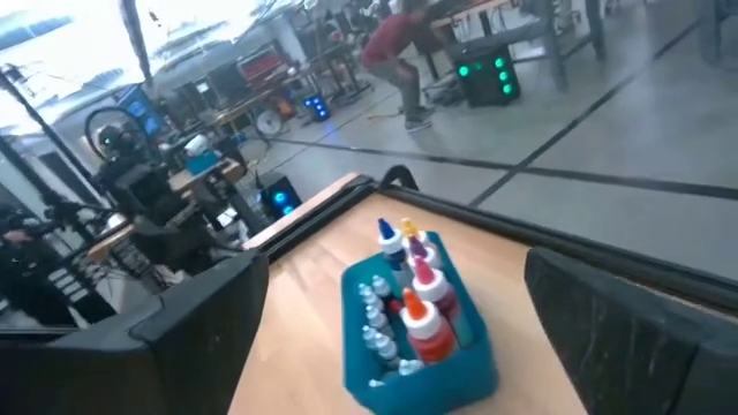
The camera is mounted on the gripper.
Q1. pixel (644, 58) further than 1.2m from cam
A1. yes

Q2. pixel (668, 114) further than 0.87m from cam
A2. yes

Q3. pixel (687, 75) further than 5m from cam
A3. no

